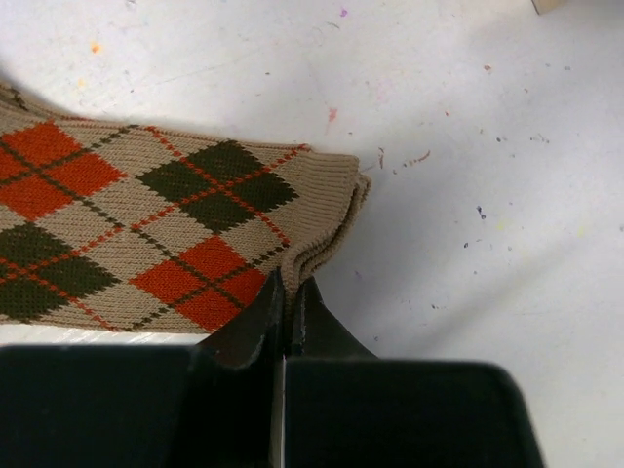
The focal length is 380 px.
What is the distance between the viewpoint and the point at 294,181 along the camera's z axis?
153 mm

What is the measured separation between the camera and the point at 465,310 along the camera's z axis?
0.567ft

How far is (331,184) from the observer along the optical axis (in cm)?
14.8

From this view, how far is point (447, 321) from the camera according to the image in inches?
6.76

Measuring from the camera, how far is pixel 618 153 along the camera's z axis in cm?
18.0

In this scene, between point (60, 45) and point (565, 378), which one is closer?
point (60, 45)

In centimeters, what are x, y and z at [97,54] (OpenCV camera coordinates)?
(-8.0, -6.9, 14.2)

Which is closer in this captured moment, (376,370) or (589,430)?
(376,370)

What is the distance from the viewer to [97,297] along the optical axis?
14.2cm

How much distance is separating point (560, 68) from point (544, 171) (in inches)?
1.84

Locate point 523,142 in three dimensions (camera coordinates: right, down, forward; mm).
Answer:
(96, -42, 172)

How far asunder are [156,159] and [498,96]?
14.8 centimetres

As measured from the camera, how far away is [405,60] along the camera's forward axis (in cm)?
16.1

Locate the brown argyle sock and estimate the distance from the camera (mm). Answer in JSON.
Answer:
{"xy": [146, 224], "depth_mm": 144}

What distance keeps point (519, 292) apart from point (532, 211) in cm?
3.8

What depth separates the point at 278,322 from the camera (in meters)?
0.09
